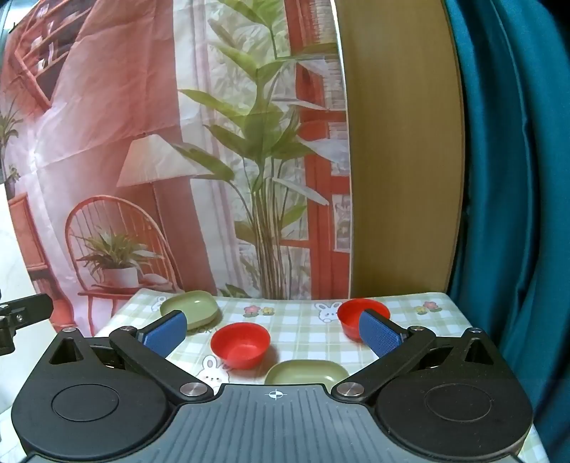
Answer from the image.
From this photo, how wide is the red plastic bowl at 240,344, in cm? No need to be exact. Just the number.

11

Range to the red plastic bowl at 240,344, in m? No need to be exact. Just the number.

0.53

